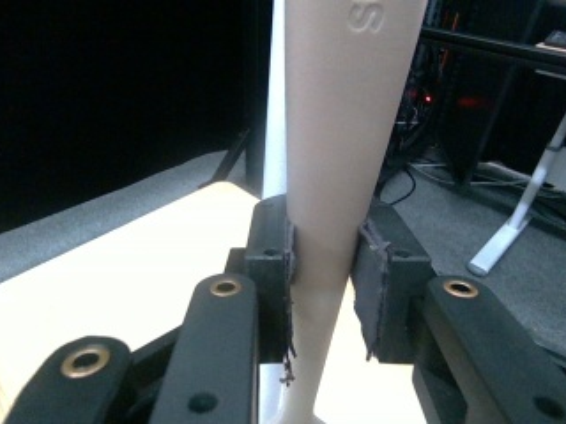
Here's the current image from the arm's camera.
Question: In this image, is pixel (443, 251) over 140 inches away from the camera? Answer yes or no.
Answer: No.

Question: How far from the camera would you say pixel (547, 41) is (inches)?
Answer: 39.5 inches.

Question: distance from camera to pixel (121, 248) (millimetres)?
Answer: 544 millimetres.

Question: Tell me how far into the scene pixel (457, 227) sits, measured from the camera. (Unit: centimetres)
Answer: 151.2 centimetres.

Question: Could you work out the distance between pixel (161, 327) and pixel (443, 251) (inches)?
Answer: 46.9 inches.

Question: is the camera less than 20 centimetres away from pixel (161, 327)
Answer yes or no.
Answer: No.

